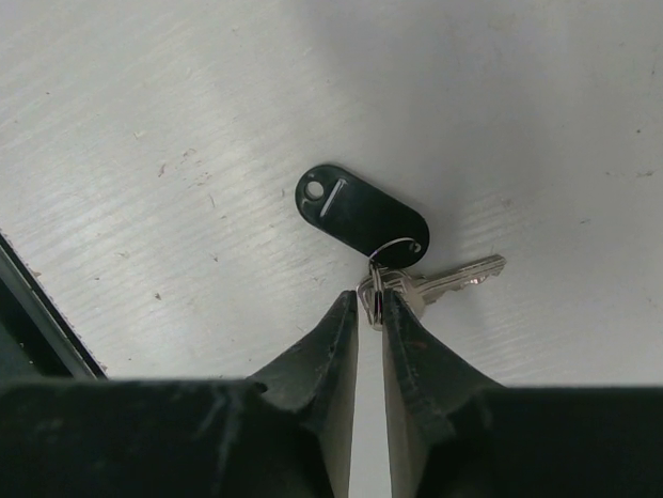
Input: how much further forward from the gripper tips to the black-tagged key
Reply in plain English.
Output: Around 0.027 metres to go.
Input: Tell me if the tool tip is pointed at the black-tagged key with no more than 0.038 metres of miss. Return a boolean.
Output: true
